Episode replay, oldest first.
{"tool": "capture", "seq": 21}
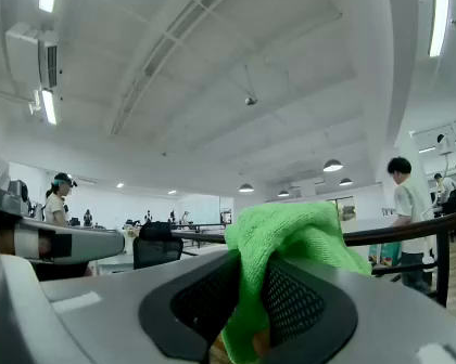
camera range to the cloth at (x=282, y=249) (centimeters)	10
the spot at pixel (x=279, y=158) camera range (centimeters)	543
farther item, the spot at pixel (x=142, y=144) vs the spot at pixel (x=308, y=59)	spot at pixel (x=142, y=144)
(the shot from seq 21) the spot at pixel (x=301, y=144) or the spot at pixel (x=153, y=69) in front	spot at pixel (x=153, y=69)
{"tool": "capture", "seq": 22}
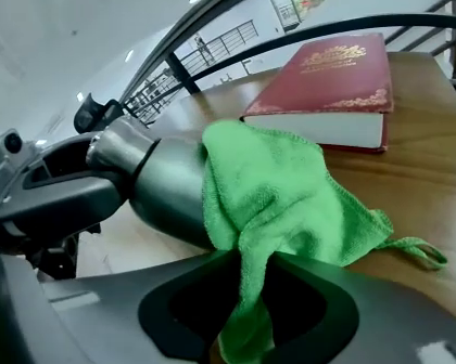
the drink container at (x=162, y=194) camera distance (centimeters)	12
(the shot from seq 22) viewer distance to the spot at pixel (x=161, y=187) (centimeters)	12
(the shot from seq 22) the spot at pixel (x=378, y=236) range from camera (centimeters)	9
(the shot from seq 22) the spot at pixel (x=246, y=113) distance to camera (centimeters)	19
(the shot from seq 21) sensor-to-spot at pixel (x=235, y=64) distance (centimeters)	232
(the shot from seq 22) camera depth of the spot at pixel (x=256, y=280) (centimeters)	9
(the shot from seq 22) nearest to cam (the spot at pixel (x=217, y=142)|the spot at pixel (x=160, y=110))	spot at pixel (x=217, y=142)
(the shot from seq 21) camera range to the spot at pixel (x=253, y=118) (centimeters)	369
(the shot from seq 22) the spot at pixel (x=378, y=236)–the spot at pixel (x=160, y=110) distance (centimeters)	513
